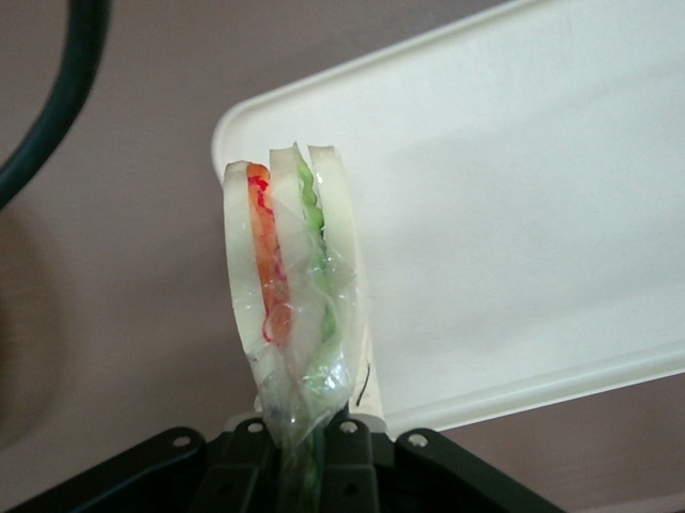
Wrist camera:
Query: Which has the larger distance to the camera, the tray at (514, 214) or the sandwich at (287, 289)?
A. the tray B. the sandwich
Result: A
Query: From the camera's point of view, is the point at (500, 110) or the point at (434, 424) farther away?
A. the point at (434, 424) B. the point at (500, 110)
Result: A
Query: Looking at this photo, is the point at (67, 83) or the point at (111, 305) farther from where the picture was taken?
A. the point at (67, 83) B. the point at (111, 305)
Result: B
